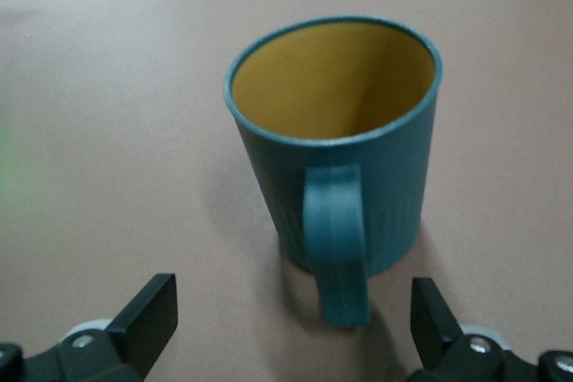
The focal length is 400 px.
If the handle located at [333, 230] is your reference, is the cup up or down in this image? up
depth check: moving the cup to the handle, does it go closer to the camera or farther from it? closer
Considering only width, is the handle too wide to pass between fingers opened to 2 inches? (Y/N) N
